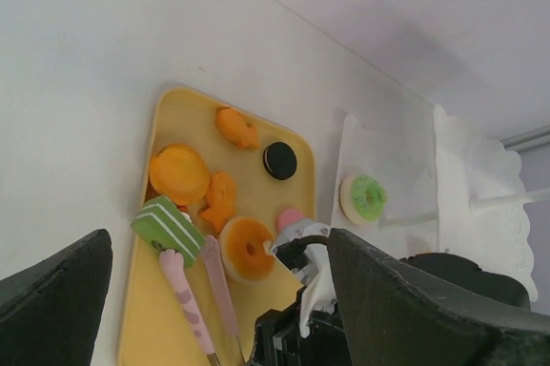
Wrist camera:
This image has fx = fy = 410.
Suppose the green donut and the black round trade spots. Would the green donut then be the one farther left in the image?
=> Yes
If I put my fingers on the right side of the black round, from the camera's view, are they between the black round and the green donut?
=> Yes
